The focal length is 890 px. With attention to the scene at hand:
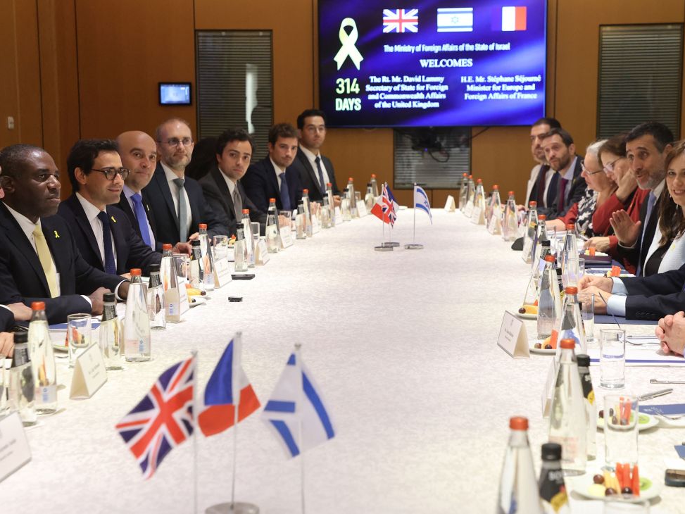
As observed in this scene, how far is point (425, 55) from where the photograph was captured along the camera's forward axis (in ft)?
27.9

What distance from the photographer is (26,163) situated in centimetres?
344

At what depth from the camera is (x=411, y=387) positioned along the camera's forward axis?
216 cm

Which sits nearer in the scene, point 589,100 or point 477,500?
point 477,500

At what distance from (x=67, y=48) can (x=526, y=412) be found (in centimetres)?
794

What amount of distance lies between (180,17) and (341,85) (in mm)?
1713

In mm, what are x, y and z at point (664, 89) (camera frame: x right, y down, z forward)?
(3065, -1589, 8383)

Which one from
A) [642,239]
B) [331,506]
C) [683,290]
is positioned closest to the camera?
[331,506]

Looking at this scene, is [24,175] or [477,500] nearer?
[477,500]

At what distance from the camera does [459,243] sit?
16.7 ft

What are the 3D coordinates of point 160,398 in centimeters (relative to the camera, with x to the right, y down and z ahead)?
(-29, 22, 141)

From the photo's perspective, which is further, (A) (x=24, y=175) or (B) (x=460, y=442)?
(A) (x=24, y=175)

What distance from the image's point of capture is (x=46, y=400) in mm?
1989

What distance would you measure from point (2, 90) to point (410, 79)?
3705 mm

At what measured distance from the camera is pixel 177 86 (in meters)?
8.74

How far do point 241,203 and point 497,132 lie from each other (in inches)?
128

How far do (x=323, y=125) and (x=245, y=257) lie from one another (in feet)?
13.5

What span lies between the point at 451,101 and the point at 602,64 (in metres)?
1.48

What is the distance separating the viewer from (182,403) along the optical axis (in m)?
1.43

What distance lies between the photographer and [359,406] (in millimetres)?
2011

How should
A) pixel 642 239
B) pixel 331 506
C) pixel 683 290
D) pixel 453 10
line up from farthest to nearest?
1. pixel 453 10
2. pixel 642 239
3. pixel 683 290
4. pixel 331 506

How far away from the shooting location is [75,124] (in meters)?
8.93

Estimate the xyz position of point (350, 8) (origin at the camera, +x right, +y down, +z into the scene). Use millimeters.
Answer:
(81, -2385, 8523)
